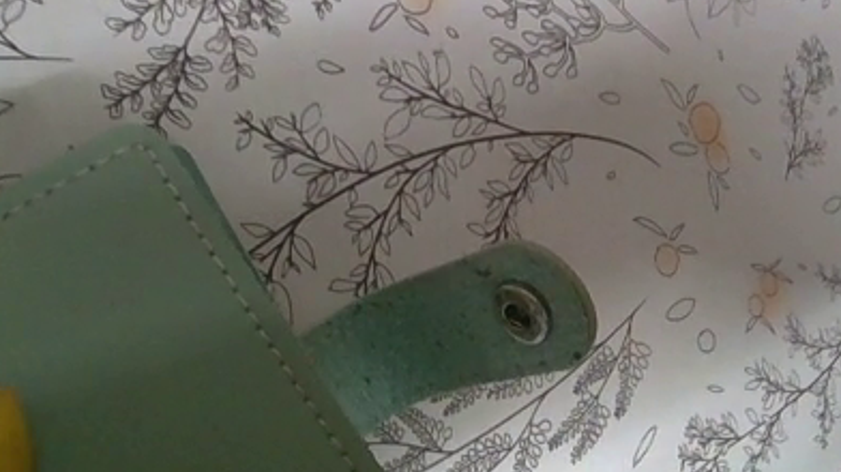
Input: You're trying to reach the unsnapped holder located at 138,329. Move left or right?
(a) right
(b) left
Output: b
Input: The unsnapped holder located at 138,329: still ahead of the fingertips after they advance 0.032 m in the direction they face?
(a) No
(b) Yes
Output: a
